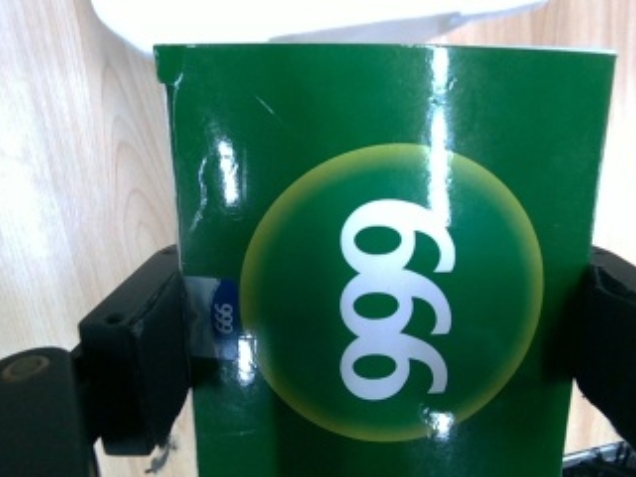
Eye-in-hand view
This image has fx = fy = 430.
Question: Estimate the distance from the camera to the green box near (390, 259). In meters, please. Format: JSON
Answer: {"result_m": 0.075}

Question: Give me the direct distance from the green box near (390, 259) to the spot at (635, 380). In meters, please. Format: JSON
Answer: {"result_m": 0.045}

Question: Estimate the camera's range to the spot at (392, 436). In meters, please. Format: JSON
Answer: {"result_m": 0.083}

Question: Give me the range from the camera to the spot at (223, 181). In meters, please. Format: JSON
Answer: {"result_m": 0.073}

